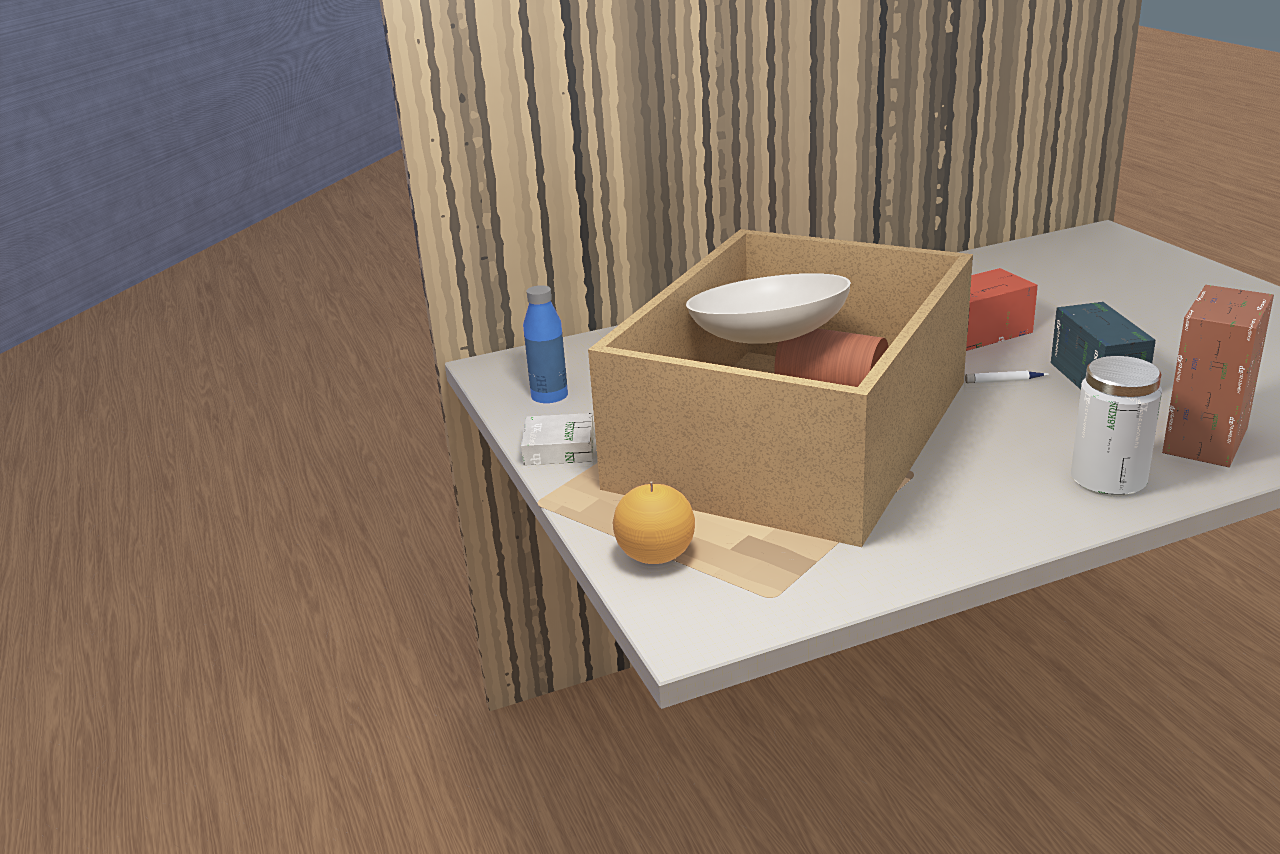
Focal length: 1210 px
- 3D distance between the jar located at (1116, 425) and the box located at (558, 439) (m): 0.60
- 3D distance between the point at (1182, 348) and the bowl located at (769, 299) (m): 0.46
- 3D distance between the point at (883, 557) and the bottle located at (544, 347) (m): 0.52
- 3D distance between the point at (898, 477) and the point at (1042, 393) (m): 0.30
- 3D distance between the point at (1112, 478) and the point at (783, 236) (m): 0.51
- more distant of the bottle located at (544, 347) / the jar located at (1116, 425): bottle
